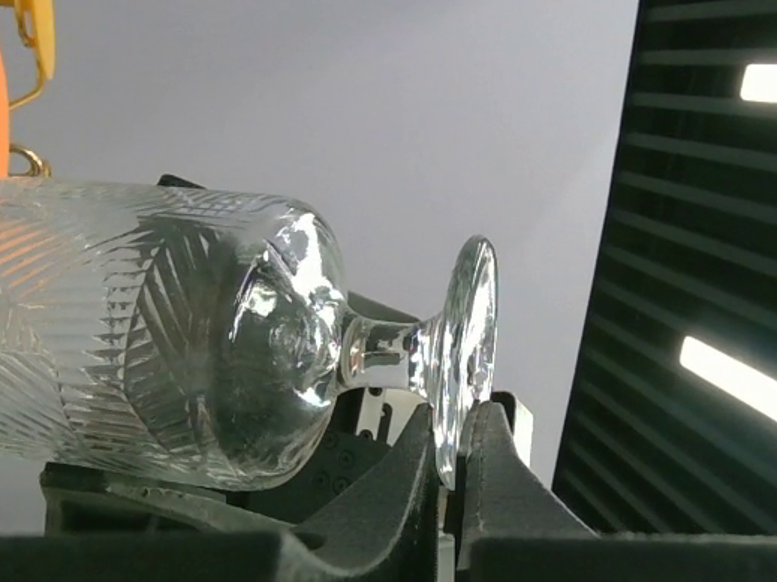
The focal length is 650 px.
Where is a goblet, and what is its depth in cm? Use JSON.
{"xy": [129, 335], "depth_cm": 11.6}
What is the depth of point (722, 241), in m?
2.440
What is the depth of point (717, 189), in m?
2.436
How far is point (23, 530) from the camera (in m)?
0.717
